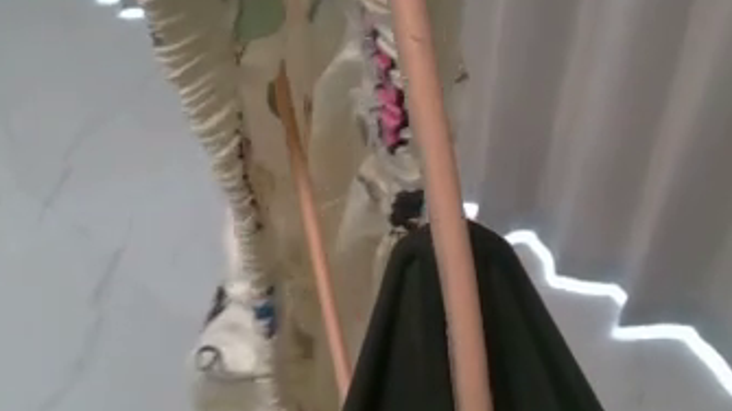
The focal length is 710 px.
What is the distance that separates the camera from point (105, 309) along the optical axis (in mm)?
1474

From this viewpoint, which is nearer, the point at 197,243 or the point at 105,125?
the point at 197,243

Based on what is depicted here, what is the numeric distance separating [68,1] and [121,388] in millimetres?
1680

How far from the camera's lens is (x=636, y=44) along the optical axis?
3.998 ft

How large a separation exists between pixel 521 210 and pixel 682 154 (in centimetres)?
43.8

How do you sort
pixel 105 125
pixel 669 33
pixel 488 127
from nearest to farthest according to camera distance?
1. pixel 669 33
2. pixel 488 127
3. pixel 105 125

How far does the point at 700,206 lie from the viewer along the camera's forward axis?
1269 millimetres

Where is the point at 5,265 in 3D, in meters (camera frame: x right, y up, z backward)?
(-0.798, -0.135, -1.574)

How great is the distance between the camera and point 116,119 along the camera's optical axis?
1967 mm

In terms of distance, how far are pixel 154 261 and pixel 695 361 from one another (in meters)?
1.157

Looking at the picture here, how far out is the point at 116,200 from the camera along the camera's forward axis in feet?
5.645

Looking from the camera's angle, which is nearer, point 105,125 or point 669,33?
point 669,33

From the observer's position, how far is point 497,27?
4.609 ft

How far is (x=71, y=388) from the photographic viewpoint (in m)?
1.325

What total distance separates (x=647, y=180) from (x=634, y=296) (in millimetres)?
258

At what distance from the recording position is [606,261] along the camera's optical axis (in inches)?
58.77

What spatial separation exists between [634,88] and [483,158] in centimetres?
41.2

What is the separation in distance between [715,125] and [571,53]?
299 mm

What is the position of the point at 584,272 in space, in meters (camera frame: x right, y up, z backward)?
(0.479, -0.147, -1.519)

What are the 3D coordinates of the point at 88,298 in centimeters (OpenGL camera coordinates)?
(-58.6, -19.9, -149.9)

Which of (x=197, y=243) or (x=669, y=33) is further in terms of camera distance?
(x=197, y=243)

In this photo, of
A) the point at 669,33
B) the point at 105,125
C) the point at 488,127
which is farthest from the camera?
the point at 105,125

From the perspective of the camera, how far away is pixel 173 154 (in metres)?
1.842
